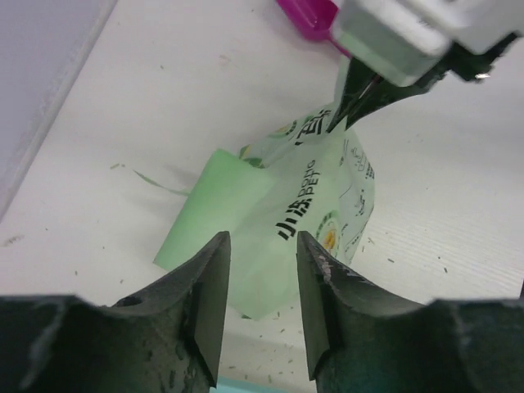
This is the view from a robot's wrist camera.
### Give me the depth of the pale green bag at column 304, row 178. Report lengths in inches. Format: JSON
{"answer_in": 9.2}

### Is the robot's tool lined up with the pale green bag at column 304, row 178, allowing 1 inch of error? Format: JSON
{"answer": false}

### Under 30 inches from my fingertips to the scoop at column 312, row 16? Format: JSON
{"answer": true}

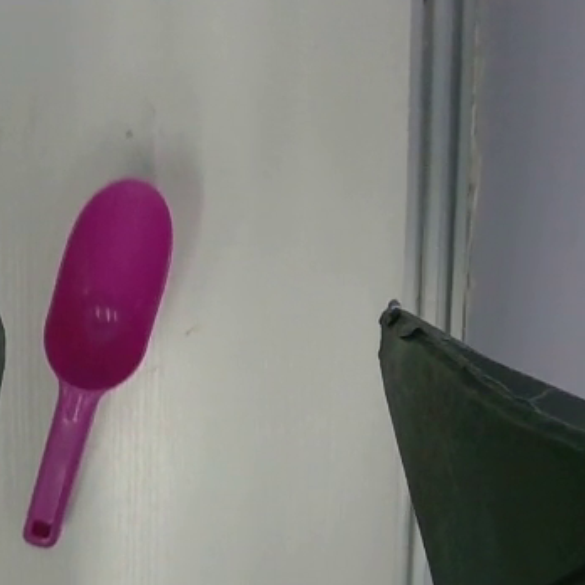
### Give me the depth of the magenta scoop at column 116, row 263. Report lengths in inches. Format: JSON
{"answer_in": 13.9}

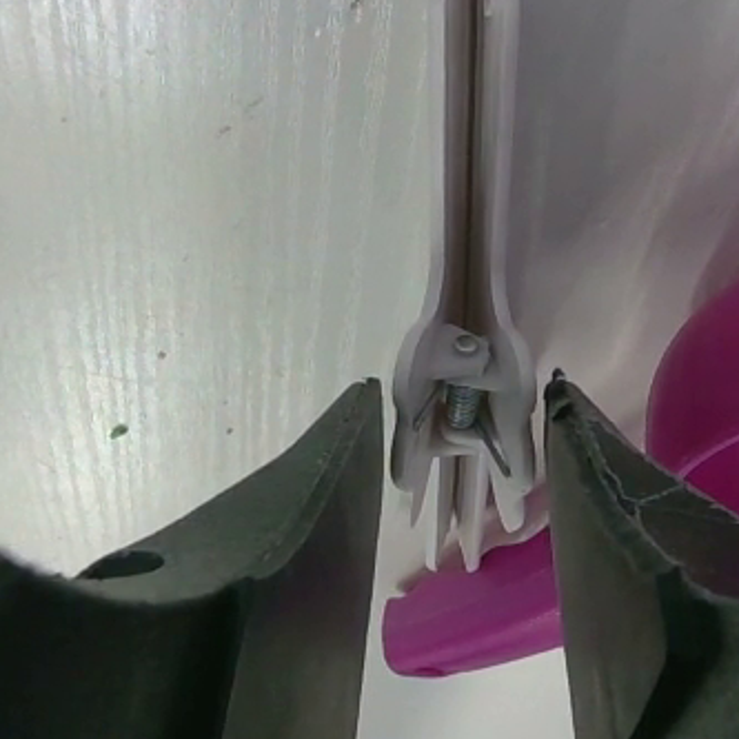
### Give me the depth of the white clip at column 462, row 447. Report lengths in inches. Format: JSON
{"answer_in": 6.9}

